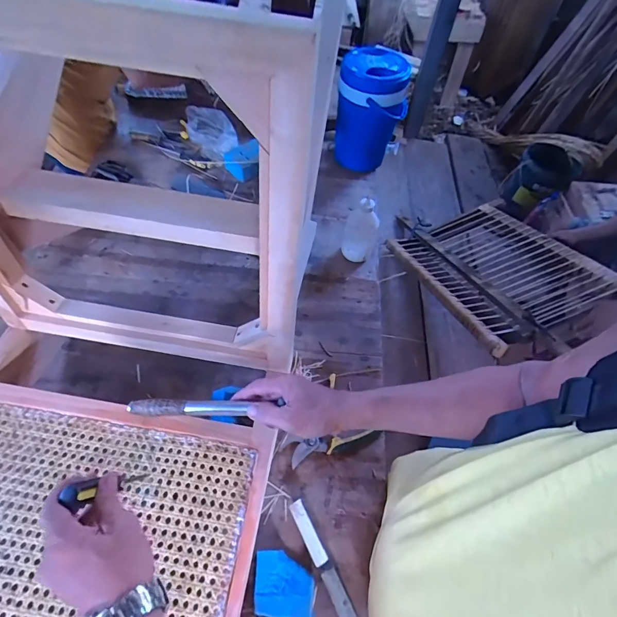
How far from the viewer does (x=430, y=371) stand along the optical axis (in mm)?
1664

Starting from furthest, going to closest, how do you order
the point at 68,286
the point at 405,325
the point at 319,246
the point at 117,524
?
the point at 405,325
the point at 319,246
the point at 68,286
the point at 117,524

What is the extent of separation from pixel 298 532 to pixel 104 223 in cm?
57.1

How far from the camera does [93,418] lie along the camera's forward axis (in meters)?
0.557

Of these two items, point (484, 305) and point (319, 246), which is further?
point (484, 305)

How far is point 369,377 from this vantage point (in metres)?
0.763

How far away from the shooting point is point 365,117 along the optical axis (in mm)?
949

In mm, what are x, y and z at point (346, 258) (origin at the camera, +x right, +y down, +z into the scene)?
(95, -126, 926)

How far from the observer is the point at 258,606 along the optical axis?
530mm

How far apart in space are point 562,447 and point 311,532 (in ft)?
1.561

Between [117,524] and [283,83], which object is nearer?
[283,83]

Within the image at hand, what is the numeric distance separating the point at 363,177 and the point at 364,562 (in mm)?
937

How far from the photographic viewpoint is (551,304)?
1460mm

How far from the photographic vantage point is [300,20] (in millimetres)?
284

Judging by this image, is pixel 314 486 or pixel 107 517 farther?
pixel 314 486

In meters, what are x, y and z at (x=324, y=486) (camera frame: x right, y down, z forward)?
(0.028, 0.312, 0.646)

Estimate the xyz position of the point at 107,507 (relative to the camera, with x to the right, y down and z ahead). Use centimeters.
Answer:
(-20.2, 20.0, 37.0)

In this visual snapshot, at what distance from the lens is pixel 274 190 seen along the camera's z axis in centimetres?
36.7

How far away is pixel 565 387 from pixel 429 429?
209mm

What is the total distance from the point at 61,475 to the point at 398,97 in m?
1.095

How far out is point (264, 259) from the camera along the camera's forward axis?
0.440m

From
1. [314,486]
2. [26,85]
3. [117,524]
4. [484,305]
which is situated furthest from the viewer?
[484,305]

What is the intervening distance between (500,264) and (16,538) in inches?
75.98
